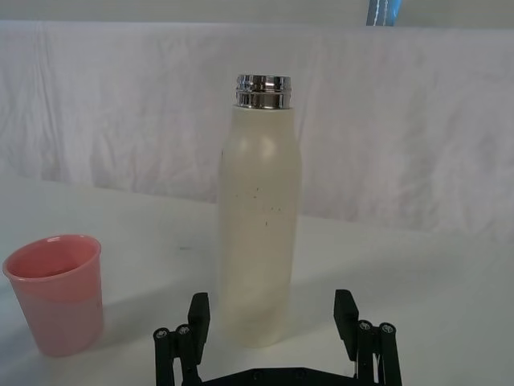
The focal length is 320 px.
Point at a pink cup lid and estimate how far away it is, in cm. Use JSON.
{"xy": [56, 292], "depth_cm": 23.3}
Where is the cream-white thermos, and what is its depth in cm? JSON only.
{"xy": [259, 218], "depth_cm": 22.4}
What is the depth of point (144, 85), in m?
0.60
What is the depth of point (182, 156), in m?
0.63
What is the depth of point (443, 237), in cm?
49.2
